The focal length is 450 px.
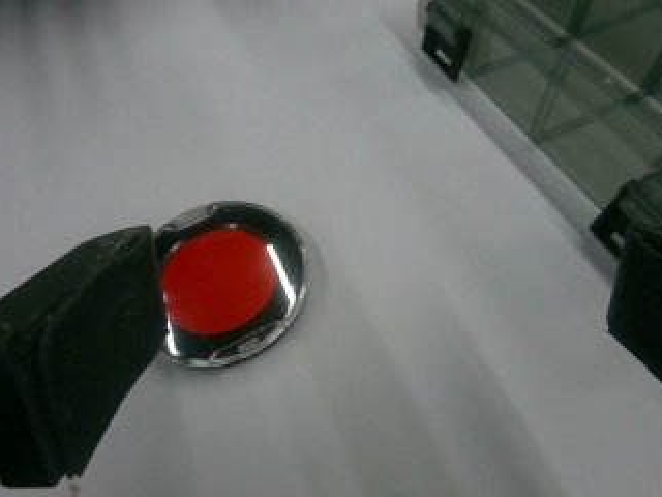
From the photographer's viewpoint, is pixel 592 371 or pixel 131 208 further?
pixel 131 208

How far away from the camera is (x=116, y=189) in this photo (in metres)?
0.190

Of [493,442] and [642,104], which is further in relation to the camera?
[642,104]

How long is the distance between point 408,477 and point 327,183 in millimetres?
110

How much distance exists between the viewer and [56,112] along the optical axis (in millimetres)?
220

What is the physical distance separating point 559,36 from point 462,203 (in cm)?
11.9

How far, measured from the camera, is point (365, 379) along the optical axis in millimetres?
139

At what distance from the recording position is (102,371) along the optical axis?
69mm

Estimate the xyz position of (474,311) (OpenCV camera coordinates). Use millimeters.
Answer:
(48, 21, 148)

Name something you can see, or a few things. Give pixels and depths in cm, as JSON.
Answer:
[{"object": "button", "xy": [228, 280], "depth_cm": 15.5}]

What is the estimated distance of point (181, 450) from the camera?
133mm

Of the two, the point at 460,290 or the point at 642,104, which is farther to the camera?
the point at 642,104

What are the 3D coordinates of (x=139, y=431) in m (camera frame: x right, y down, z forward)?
(-0.057, 0.055, 0.137)

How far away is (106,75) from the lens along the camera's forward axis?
233 mm

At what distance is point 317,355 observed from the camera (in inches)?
5.69

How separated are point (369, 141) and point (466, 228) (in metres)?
0.058

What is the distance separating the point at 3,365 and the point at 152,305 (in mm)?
30

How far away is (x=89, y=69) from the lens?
9.32 inches
